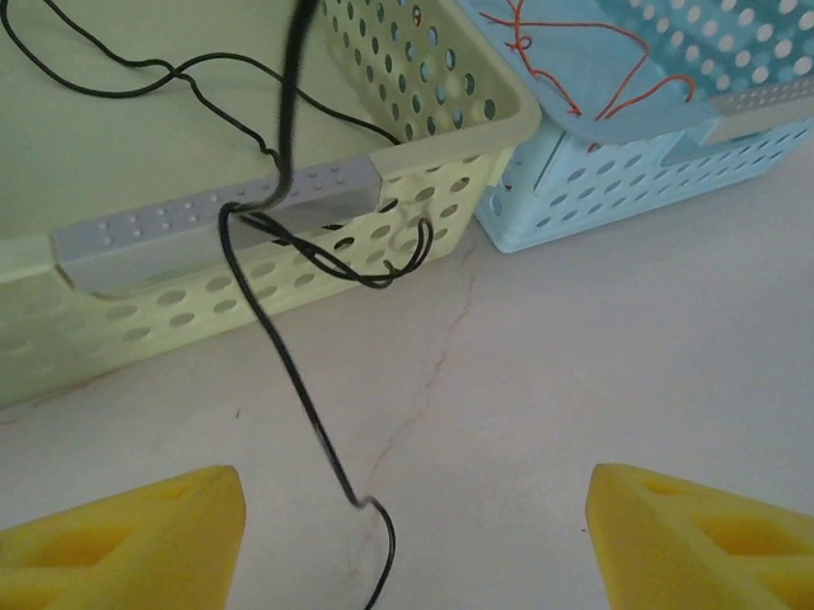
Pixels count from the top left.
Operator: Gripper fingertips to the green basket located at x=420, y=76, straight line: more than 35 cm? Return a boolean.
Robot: false
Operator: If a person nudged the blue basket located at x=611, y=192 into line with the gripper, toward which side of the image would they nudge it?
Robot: left
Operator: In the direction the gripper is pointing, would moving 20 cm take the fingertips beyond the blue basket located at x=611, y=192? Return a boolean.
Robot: true
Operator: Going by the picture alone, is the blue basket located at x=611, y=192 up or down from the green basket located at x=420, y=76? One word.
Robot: down
